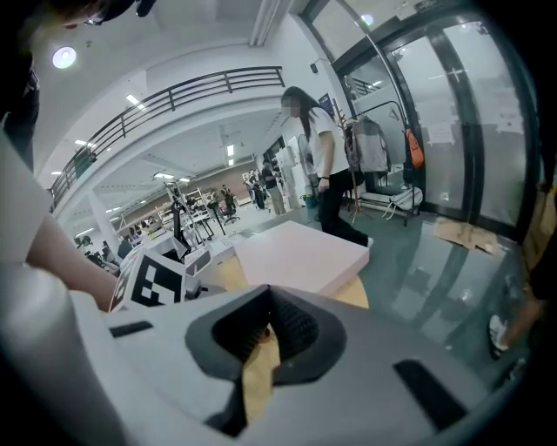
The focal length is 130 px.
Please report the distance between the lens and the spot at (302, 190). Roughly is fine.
3.1 metres.

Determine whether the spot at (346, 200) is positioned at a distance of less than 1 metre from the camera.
No.

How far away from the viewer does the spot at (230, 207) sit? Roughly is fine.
4.6 metres.

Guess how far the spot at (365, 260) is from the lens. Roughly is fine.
0.2 metres.

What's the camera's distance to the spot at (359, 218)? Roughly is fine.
1.8 metres.

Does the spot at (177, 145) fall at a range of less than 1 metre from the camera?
No.

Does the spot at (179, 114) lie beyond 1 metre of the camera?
Yes.

